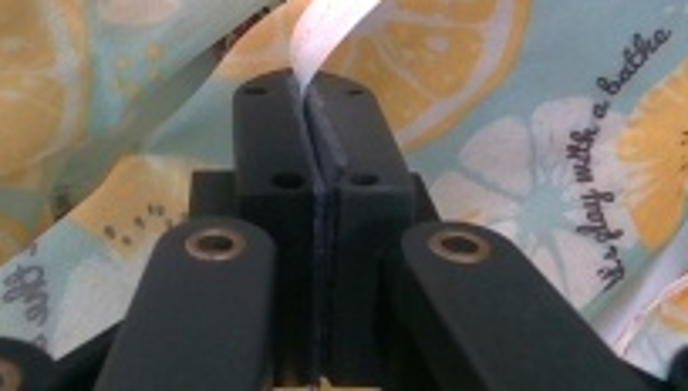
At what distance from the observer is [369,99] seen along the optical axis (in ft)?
0.332

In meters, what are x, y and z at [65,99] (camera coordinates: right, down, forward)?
(-0.039, -0.014, 0.099)

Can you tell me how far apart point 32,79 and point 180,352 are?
55 millimetres

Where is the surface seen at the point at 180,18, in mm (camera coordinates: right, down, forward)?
(-23, -25, 100)

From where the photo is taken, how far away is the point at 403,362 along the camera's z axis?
0.078 metres

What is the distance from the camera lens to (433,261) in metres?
0.073

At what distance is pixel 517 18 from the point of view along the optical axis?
0.435 feet

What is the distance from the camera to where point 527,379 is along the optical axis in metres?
0.060

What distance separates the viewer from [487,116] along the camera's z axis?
13.5 cm

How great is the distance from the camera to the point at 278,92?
101mm

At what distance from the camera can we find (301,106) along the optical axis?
0.329ft

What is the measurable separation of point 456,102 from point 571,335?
7.1 cm

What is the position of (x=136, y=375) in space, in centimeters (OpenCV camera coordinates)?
(-1.7, 1.4, 5.7)

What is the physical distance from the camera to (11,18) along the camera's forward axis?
0.094m
